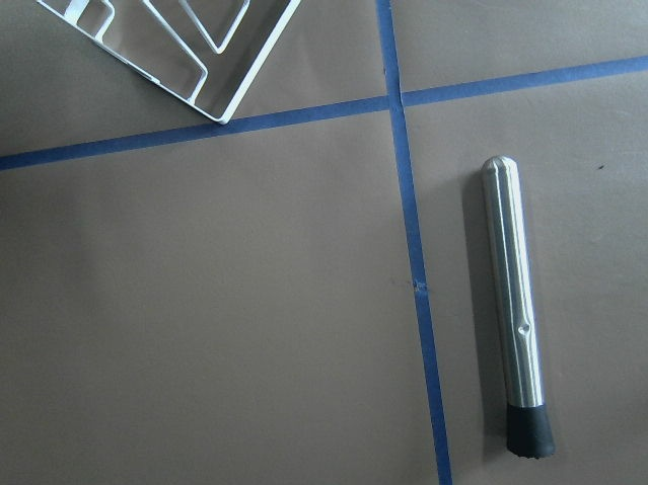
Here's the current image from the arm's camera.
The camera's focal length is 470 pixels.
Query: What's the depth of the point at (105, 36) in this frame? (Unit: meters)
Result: 0.335 m.
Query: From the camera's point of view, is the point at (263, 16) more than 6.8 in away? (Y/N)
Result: Y.
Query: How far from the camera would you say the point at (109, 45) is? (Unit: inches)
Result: 13.2 in.
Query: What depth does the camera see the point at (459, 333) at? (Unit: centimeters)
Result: 34.2 cm.
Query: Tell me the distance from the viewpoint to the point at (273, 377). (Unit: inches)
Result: 13.8 in.
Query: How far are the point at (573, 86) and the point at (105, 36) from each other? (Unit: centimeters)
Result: 33.0 cm.
